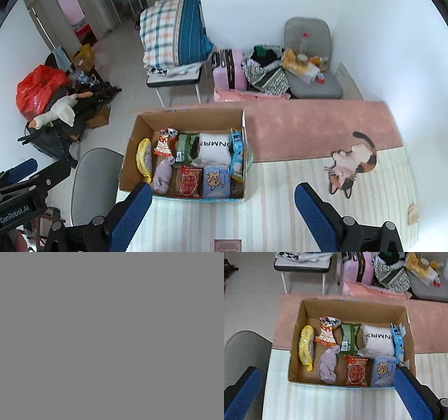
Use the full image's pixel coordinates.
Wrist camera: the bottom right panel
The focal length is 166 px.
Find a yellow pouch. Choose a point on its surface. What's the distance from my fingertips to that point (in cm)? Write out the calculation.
Where the fingertips would meet: pixel (325, 362), depth ≈ 13.1 cm
Yellow pouch: pixel (306, 346), depth ≈ 46.5 cm
Forward = object depth - fingertip depth = 46.5 - 13.1 = 33.4 cm
Right of the fingertips ≈ -5.6 cm
Down from the fingertips ≈ 4.4 cm
Distance = sqrt(forward^2 + right^2 + down^2) = sqrt(33.4^2 + (-5.6)^2 + 4.4^2) = 34.2 cm
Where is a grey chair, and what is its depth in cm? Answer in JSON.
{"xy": [240, 354], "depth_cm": 43.7}
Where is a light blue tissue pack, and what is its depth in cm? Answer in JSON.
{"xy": [383, 370], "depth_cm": 43.7}
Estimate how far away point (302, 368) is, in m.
0.491
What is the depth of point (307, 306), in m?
0.528
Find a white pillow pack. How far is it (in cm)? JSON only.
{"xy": [377, 343], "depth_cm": 47.3}
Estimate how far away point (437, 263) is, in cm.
111.0
